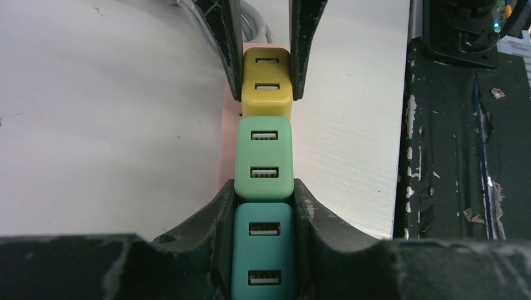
**Question:** If this picture were rotated 90 degrees clockwise, which of the yellow plug at [266, 89] or the dark teal plug at [264, 234] would be further left? Return JSON.
**Answer:** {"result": "the dark teal plug"}

**Question:** If the photo were flipped upside down, which of the pink strip or the dark teal plug at [264, 234] would end up nearer the top edge? Return JSON.
**Answer:** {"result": "the dark teal plug"}

